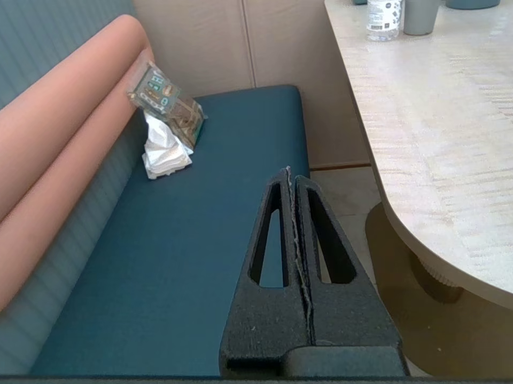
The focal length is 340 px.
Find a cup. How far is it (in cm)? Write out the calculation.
Pixel: (424, 23)
Edges: (404, 17), (435, 18)
Size in the image = √((435 - 404)² + (18 - 17)²) = 31 px
Physical size ≈ 6.3 cm
Depth = focal length · physical size / size in the image = 340 · 6.3 / 31 = 69.1 cm
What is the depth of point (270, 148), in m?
1.059
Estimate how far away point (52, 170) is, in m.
0.684
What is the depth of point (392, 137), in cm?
46.4
